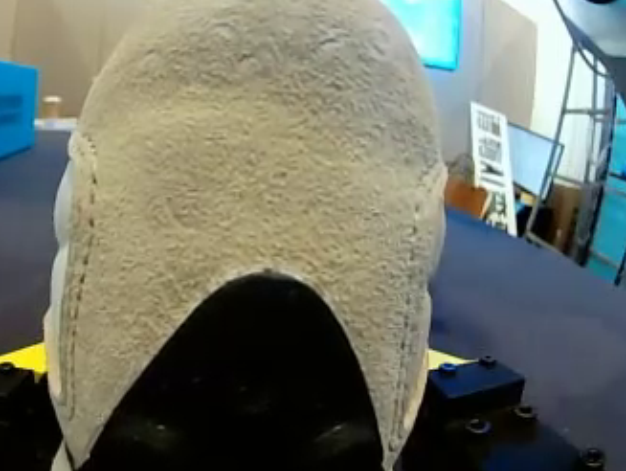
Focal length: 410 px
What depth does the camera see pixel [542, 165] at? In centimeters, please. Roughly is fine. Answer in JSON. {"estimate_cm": 225}
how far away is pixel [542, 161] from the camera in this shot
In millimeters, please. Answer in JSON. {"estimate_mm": 2245}
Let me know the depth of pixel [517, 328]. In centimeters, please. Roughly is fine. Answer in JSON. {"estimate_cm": 23}
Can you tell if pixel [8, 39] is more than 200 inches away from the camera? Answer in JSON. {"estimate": false}
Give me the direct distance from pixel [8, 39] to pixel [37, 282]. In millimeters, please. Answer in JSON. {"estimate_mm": 2783}
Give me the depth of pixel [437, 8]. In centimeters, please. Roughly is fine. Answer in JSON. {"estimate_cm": 173}
